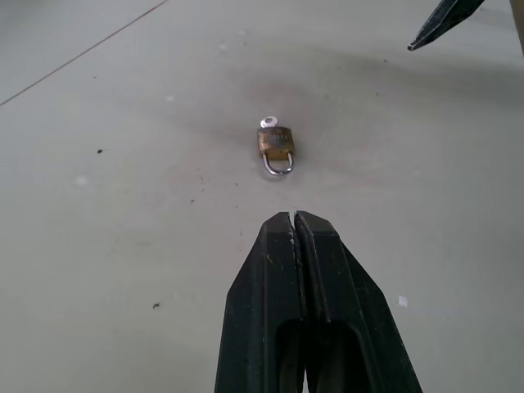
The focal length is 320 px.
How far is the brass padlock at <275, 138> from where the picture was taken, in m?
Looks like 0.217 m.
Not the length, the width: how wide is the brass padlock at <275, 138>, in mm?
My estimate is 23 mm.
